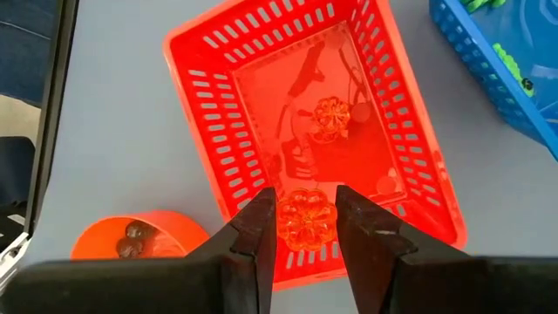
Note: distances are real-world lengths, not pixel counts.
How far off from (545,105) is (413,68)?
0.073 metres

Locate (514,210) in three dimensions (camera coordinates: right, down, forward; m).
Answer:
(0.145, 0.033, 0.170)

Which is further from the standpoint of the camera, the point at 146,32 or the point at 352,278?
the point at 146,32

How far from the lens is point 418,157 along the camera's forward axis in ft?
0.472

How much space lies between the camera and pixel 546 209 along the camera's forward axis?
166 millimetres

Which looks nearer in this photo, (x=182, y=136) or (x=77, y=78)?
(x=182, y=136)

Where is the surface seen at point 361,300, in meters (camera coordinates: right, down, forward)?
(0.025, 0.042, 0.082)

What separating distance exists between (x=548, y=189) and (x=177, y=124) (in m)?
0.249

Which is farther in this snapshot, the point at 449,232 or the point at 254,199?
the point at 449,232

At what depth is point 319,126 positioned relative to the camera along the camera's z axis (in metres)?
0.194

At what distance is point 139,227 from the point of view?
0.231m

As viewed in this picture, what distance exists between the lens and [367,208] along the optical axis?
0.276ft

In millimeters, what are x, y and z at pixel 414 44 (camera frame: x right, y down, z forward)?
(86, -70, 175)

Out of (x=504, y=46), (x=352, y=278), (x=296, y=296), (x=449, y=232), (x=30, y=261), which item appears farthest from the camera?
(x=30, y=261)

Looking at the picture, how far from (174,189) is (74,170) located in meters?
0.106

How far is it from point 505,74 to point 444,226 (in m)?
0.072

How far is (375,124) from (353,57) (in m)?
0.046

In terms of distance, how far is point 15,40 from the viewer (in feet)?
1.364

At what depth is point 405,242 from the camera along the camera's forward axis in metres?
0.064

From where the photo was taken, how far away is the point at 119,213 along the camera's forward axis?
0.249m

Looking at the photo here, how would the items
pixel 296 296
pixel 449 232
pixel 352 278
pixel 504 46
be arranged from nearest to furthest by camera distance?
1. pixel 352 278
2. pixel 449 232
3. pixel 504 46
4. pixel 296 296

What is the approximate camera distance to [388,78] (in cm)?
14.5

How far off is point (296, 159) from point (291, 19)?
89mm
